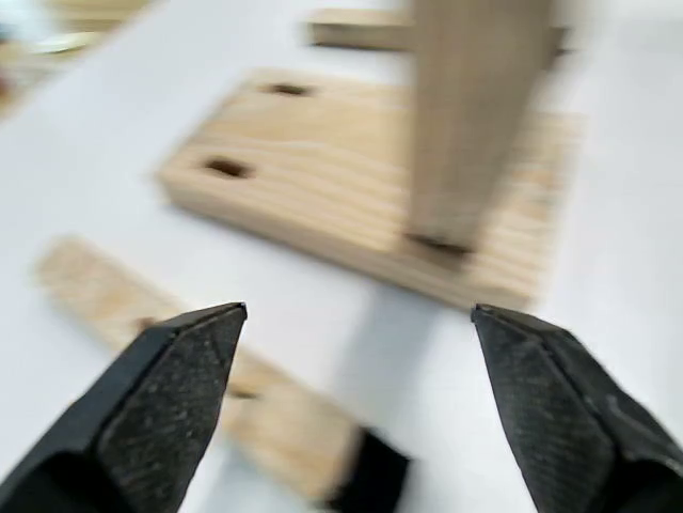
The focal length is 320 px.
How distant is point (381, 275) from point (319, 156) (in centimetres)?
8.5

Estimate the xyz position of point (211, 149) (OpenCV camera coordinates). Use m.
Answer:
(-0.091, -0.086, 0.211)

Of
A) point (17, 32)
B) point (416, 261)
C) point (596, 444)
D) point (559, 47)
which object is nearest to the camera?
point (596, 444)

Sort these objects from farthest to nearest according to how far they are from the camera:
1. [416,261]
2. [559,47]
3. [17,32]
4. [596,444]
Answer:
1. [17,32]
2. [416,261]
3. [559,47]
4. [596,444]

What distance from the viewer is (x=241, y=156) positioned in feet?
0.669

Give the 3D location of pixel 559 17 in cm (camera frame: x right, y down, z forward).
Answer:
(4.4, -5.6, 6.8)

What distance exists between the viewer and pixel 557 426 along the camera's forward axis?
0.060 meters

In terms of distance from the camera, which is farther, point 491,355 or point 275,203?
point 275,203

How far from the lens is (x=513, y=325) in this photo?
0.245 feet

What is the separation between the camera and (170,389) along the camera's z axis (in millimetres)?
62

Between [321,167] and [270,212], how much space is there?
1.68 inches

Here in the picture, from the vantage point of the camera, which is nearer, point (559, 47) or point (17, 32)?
point (559, 47)

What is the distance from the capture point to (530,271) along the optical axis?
5.83 inches

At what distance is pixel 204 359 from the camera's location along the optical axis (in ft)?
0.247

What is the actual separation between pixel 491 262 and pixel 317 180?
0.344 ft

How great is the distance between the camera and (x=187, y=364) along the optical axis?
68mm

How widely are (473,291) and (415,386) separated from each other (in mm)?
51

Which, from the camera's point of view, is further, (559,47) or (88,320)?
(88,320)

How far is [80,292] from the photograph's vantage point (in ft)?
0.567

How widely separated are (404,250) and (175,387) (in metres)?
0.117

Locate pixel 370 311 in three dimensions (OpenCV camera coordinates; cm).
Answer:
(1.0, 1.6, 16.7)

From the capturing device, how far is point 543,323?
74 mm

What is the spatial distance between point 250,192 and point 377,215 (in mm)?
76
